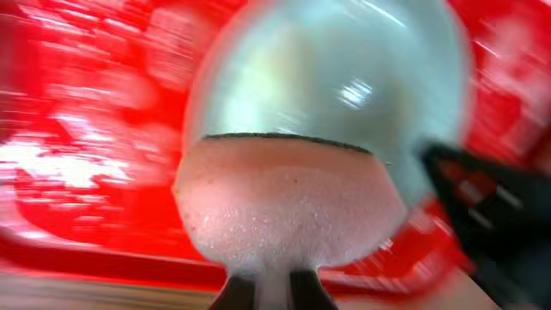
Depth of the spot at (509, 210) from the viewer?
A. 48 millimeters B. 90 millimeters C. 168 millimeters D. 315 millimeters
Answer: C
The pink sponge at pixel (288, 211) is less than 100 millimeters from camera, true?
A. Yes B. No
Answer: A
If you measured from the camera, how much farther would the spot at (407, 90) be than the spot at (100, 78)?
A. 46 millimeters B. 93 millimeters C. 23 millimeters D. 190 millimeters
Answer: A
Depth check: is the spot at (433, 14) in front of the spot at (298, 247) from the camera's point of view?
A. No B. Yes
Answer: A
What distance separates the pink sponge at pixel (288, 211) from the spot at (100, 78)?
A. 923 millimeters B. 493 millimeters C. 264 millimeters D. 141 millimeters
Answer: D
